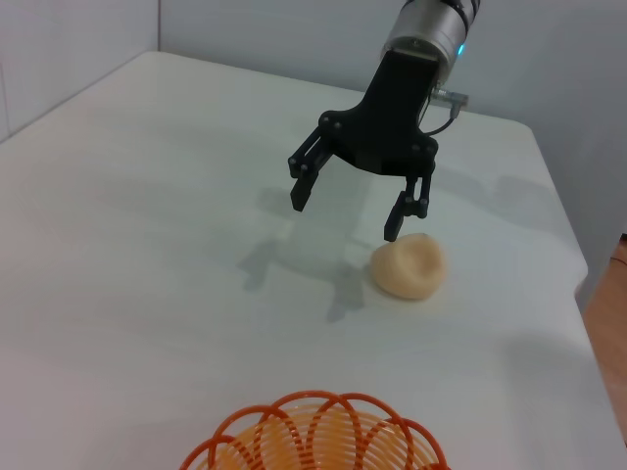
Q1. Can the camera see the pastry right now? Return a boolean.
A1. true

